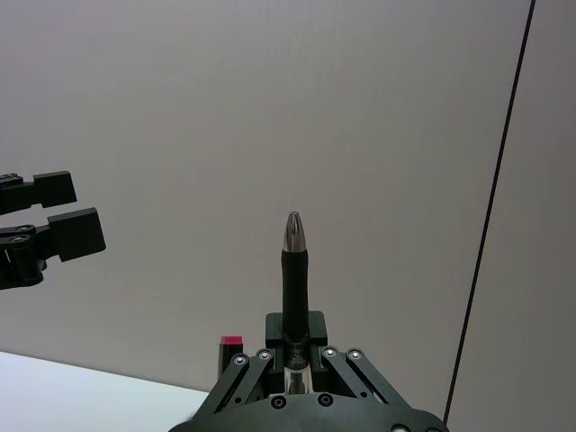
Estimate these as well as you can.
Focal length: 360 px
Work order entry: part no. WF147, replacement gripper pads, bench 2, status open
Looking at this photo, what's the depth of the spot at pixel (x=260, y=418)? Tell me briefly.
Answer:
That's 9.1 cm.
What's the depth of the point at pixel (x=293, y=280) in this frame? Tell me briefly.
Answer:
About 13.9 cm.
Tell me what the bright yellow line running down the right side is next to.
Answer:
The line is black, not yellow; plain grey panel is beside it.
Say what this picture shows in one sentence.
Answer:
A robotic gripper holds a pen upright against a plain grey background while a second black gripper appears at the left edge.
How far is the spot at pixel (x=317, y=97) from me, looking through this camera? Tell me briefly.
Answer:
It's 37.0 cm away.
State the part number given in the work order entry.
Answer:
WF147
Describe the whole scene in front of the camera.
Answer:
A dark robotic gripper at the bottom holds a pen upright with its metallic tip pointing up, in front of a plain greyish wall or panel crossed by a thin black line. Another set of black gripper fingers reaches in from the left. A white surface and a small dark object with a reddish-pink top are visible at the lower left.
Check the photo: how much farther is the spot at pixel (x=17, y=388) than the spot at pixel (x=352, y=373)? Tell me briefly.
Answer:
25.1 cm behind.
